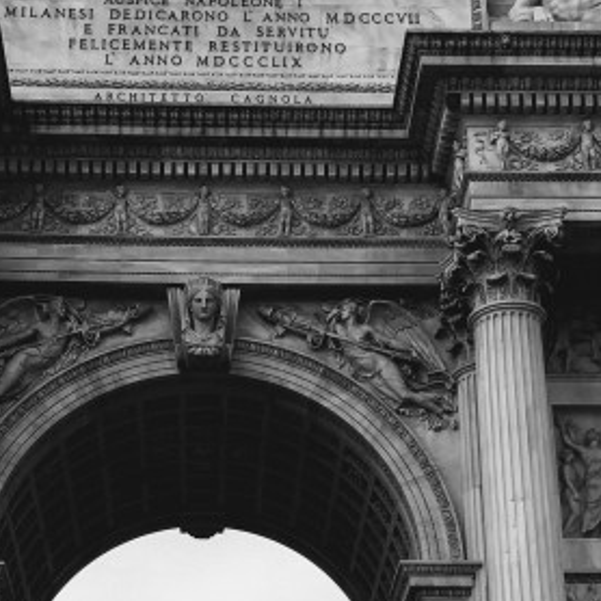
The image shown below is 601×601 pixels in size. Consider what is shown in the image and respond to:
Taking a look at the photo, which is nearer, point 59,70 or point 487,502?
point 487,502

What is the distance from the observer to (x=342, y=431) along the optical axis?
23712 millimetres

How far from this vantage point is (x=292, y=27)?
25893 mm

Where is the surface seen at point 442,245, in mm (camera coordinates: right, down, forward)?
(1875, -725, 24070)

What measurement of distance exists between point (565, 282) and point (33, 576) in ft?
29.2

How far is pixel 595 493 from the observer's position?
22947mm

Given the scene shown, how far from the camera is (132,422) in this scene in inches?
980

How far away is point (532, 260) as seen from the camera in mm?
22263

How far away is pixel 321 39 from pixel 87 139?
391 cm

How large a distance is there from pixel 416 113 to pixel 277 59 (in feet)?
9.18

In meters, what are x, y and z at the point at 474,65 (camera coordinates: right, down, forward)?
(2.17, -2.91, 22.78)

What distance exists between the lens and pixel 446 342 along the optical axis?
23731 mm

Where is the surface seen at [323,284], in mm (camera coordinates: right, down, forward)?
(300, -211, 23953)

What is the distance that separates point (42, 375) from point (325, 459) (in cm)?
419

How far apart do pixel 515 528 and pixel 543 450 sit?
1078 millimetres

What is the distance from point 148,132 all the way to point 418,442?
5.38 m

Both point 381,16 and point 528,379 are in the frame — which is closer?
point 528,379

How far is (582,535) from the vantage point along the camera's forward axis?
22675mm

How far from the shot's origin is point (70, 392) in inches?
925

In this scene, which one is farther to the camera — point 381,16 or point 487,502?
point 381,16

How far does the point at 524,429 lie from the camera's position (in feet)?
69.6
